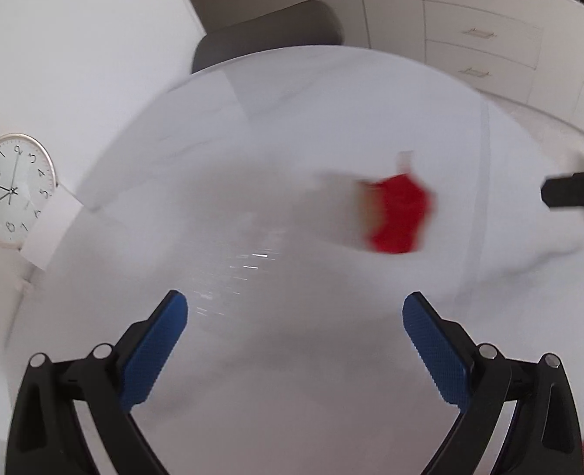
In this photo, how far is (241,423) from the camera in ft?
0.662

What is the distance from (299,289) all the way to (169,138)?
41.8cm

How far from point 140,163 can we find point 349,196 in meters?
0.420

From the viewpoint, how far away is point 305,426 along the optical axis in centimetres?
18.9

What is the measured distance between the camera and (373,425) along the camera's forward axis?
6.89 inches

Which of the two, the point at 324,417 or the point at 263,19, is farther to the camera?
the point at 263,19

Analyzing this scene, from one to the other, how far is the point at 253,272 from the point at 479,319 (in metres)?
0.229

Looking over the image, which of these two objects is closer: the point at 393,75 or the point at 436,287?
the point at 436,287

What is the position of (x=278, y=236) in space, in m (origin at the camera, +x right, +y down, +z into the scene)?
(-0.014, -0.001, 0.290)

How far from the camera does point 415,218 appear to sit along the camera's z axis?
20.9 centimetres

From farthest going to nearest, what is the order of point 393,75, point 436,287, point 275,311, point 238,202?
point 393,75 > point 238,202 > point 275,311 > point 436,287

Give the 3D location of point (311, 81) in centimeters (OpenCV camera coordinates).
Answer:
(3.6, -28.8, 43.7)

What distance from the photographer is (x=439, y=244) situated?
0.236m

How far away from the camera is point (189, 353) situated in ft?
0.820

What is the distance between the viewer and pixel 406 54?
1.380 m

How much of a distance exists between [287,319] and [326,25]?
0.734m

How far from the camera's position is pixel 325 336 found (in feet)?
0.741

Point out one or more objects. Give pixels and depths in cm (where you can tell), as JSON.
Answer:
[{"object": "round white table", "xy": [299, 114], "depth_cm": 39.0}, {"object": "round wall clock", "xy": [10, 190]}, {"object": "small white box", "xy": [54, 229]}]
